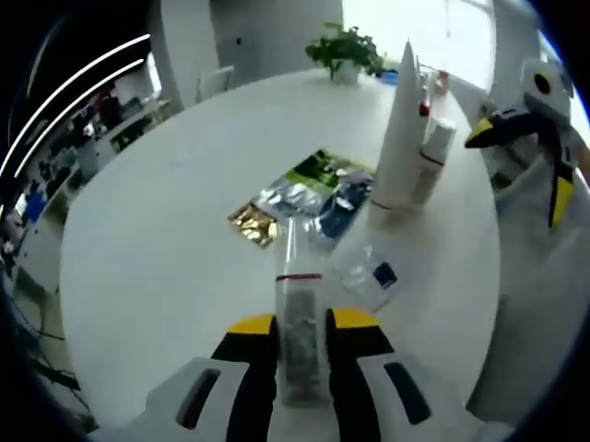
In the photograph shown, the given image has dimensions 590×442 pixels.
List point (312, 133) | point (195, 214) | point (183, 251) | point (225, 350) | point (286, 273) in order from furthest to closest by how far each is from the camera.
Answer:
1. point (312, 133)
2. point (195, 214)
3. point (183, 251)
4. point (286, 273)
5. point (225, 350)

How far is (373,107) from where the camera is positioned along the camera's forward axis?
49.3 cm

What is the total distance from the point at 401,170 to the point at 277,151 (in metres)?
0.237

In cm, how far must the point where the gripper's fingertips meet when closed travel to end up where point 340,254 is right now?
8.3

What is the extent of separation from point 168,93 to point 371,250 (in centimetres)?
311.0

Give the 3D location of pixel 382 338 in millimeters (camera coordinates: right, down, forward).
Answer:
(35, 51, 67)

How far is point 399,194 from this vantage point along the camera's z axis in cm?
17.3

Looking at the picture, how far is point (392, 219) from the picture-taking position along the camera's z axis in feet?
0.707

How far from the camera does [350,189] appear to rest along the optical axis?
250 millimetres

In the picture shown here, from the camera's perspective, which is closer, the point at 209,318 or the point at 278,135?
the point at 209,318

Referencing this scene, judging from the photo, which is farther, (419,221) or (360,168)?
(360,168)

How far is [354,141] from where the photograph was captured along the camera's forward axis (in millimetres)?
342

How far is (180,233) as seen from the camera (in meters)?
0.228

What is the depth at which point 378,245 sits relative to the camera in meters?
0.194

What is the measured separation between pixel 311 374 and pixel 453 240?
0.724 feet

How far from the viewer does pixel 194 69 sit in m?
1.765

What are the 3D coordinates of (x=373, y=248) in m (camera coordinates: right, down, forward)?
(0.078, 0.029, 0.193)

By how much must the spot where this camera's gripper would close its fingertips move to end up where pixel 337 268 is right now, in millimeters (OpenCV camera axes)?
(40, -4, 59)

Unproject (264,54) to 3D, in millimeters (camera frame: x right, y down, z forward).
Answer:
(-524, -2463, 2101)

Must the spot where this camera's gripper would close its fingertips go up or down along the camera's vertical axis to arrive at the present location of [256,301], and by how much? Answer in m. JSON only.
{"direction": "down", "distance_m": 0.025}

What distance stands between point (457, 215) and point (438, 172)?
0.107 meters

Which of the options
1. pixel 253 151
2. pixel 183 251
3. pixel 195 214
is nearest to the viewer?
pixel 183 251

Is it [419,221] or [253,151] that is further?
[253,151]

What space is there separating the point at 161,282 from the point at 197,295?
0.059 m

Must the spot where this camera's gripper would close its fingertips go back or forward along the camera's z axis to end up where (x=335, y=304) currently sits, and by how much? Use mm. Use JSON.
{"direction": "forward", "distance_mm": 37}

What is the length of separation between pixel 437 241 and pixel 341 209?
0.413ft

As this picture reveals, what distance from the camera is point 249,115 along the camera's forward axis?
0.494m
